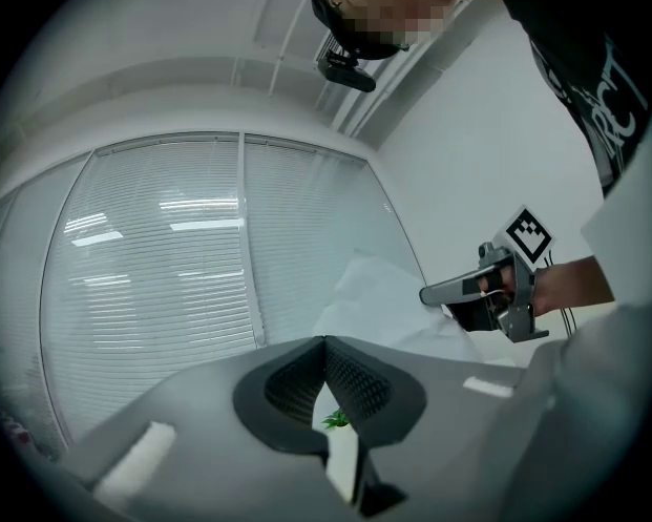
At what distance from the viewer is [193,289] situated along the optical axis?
465 mm

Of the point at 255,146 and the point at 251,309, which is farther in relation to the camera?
the point at 255,146

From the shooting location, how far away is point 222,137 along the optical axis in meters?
0.74

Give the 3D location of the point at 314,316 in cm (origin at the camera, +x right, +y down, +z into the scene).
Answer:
(-4.8, 22.9, 62.8)

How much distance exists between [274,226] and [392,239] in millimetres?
771

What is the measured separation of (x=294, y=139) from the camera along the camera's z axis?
978 mm

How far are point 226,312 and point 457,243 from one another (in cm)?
137.0

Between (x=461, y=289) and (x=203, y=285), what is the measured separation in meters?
0.69

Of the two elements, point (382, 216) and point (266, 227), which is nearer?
point (266, 227)

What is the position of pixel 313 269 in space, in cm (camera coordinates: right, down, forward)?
(-5.7, 3.8, 70.8)

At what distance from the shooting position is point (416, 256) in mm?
1117

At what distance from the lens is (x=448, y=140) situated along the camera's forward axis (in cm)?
87.6

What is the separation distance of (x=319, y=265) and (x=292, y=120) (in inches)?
52.20

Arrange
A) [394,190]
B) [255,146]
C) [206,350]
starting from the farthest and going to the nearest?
[394,190] > [255,146] > [206,350]

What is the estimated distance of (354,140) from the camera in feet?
4.63

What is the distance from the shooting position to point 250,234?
64.2 cm

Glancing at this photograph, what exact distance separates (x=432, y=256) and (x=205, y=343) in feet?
4.61

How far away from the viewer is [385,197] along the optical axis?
4.032ft

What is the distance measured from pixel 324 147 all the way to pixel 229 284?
3.899 ft

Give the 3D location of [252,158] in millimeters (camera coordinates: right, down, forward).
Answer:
(-439, -616, 802)

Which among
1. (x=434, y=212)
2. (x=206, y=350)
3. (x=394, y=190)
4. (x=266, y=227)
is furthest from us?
(x=394, y=190)

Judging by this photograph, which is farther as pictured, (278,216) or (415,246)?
(415,246)

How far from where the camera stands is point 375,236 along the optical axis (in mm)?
971
